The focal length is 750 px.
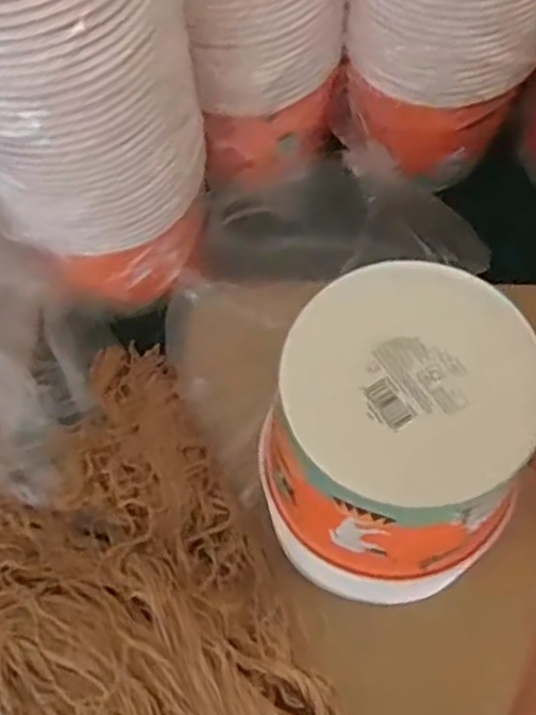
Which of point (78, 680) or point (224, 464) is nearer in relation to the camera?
point (78, 680)

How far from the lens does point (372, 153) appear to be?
2.252 ft

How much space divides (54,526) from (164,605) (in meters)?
0.114

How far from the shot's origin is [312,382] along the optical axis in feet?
1.206

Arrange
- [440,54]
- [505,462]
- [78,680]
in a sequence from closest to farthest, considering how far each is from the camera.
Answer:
[505,462] < [78,680] < [440,54]

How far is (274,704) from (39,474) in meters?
0.250

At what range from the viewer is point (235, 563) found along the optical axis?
0.569m

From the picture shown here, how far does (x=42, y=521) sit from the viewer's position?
0.574 meters

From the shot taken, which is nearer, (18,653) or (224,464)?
(18,653)

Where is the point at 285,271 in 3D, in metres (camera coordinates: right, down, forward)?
(0.015, -0.073, 0.643)

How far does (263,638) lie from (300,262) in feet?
1.006

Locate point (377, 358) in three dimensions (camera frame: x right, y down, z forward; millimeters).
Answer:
(55, 1, 378)

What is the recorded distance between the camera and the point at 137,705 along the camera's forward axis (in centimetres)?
49.3

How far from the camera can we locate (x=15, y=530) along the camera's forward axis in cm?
57.5

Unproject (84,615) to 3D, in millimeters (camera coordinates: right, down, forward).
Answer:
(-129, 182, 519)

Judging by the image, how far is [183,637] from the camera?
50.8 centimetres

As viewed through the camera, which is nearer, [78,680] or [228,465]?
[78,680]

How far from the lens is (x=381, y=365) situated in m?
0.376

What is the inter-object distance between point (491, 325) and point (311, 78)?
31.4cm

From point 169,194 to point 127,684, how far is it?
1.112ft

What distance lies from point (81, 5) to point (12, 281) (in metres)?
0.294

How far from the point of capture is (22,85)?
0.409 m

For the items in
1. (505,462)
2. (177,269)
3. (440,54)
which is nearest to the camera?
(505,462)
